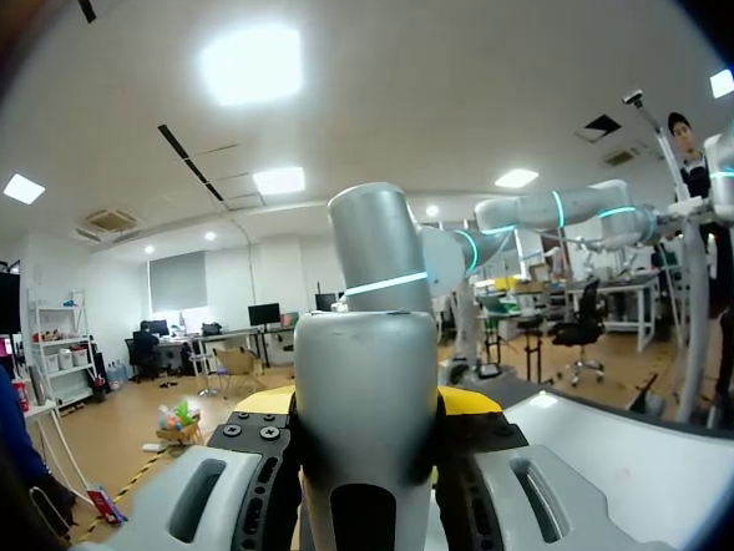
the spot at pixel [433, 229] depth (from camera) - 0.348m.
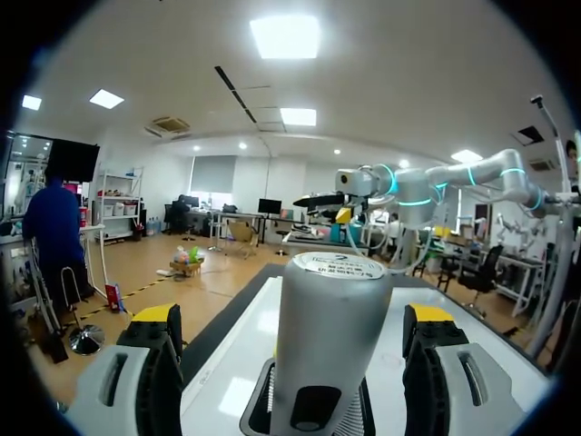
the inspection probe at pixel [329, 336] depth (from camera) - 0.061m.
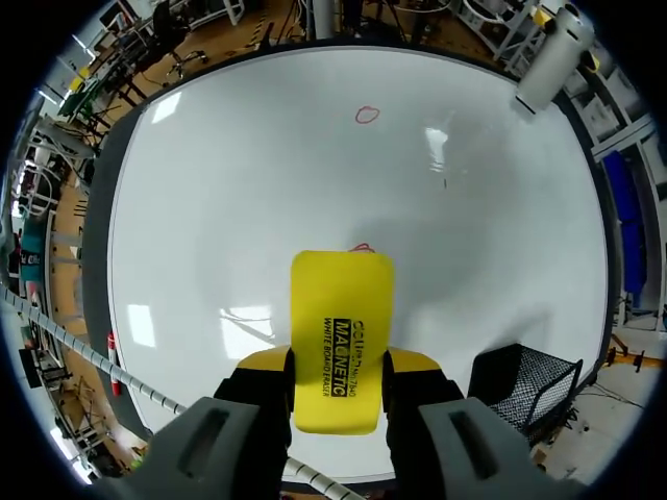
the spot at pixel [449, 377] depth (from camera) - 0.173m.
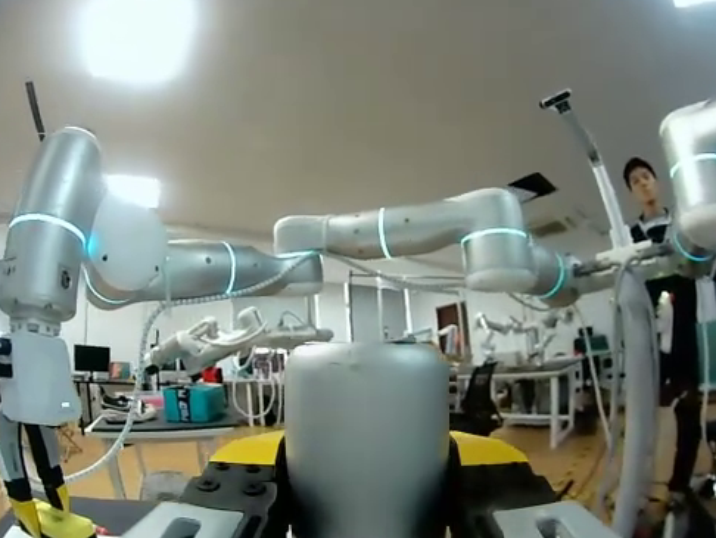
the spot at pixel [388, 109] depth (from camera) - 2.022m.
